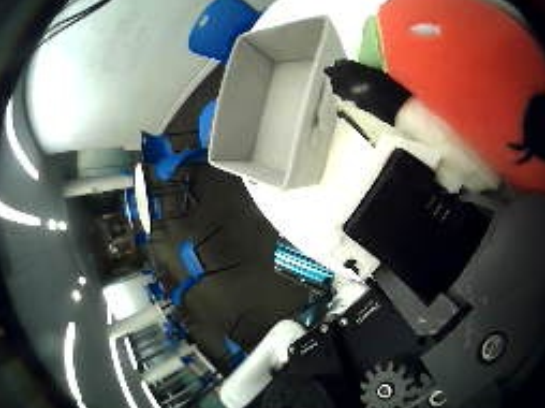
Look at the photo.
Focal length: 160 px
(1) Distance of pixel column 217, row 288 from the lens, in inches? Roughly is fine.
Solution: About 100 inches.
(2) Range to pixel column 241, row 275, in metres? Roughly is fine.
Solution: About 2.09 metres.
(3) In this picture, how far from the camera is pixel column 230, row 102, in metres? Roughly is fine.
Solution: About 0.35 metres.
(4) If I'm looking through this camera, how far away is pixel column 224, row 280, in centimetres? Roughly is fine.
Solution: About 237 centimetres.
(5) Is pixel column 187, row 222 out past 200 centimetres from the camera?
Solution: Yep.
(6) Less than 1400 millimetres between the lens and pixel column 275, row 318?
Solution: Nope.
